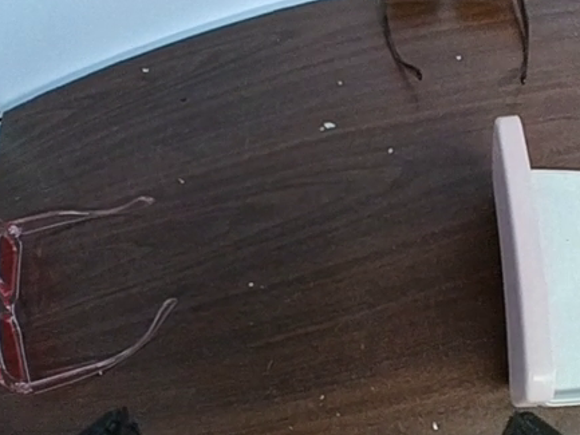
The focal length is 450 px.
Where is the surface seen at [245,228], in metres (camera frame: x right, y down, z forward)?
(-0.032, 0.008, 0.328)

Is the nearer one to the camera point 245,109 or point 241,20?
point 245,109

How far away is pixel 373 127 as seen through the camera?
0.349 meters

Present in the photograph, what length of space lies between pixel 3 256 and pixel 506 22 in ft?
1.681

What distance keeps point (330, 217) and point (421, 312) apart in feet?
0.306

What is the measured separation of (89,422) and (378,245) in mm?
243

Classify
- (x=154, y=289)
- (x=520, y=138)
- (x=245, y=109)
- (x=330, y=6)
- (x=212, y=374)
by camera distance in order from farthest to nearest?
(x=330, y=6), (x=245, y=109), (x=154, y=289), (x=212, y=374), (x=520, y=138)

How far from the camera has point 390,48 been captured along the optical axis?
1.270 feet

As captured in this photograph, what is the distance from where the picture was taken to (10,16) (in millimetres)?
399

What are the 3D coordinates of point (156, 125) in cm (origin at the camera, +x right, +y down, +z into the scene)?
(-12.4, -8.4, 39.7)

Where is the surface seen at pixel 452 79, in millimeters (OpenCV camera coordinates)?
(139, -119, 358)

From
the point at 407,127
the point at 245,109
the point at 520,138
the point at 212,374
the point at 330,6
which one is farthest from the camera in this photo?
the point at 330,6

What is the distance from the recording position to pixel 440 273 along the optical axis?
28.4cm

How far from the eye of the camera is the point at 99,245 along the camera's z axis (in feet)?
1.142

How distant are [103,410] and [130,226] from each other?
0.475 feet

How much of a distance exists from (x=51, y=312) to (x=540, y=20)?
526 mm

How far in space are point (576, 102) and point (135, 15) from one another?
0.451 meters

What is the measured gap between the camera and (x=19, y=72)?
46.6cm

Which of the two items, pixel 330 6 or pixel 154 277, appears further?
pixel 330 6

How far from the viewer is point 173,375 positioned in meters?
0.287

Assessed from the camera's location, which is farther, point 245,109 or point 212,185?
point 245,109

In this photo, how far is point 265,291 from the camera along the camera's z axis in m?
0.303

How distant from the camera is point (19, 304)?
338mm
